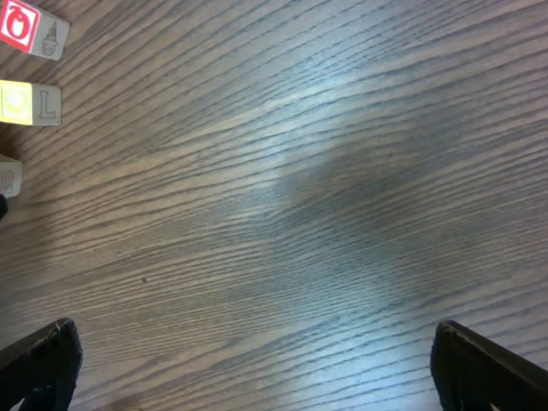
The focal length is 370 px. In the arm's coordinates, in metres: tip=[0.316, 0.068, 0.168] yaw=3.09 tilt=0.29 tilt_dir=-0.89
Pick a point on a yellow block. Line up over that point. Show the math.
Yellow block: pixel (14, 90)
Spot straight below the gripper: (304, 202)
Gap right in the picture ≈ -0.207 m
Gap up in the picture ≈ 0.077 m
Picture right, in the arm's axes = (cos(yaw), sin(yaw)) = (cos(3.09), sin(3.09)) = (-0.999, 0.052)
Picture up, in the arm's axes = (-sin(yaw), cos(yaw)) = (-0.052, -0.999)
Move = gap right · picture right + gap up · picture up = -0.207 · (-0.999, 0.052) + 0.077 · (-0.052, -0.999) = (0.203, -0.088) m
Target = tip + move = (0.316, 0.068) + (0.203, -0.088) = (0.519, -0.020) m
Distance to move = √(0.203² + (-0.088)²) = 0.221 m
Lined up before moving (within 0.02 m)? 0.221 ≥ 0.02, so no
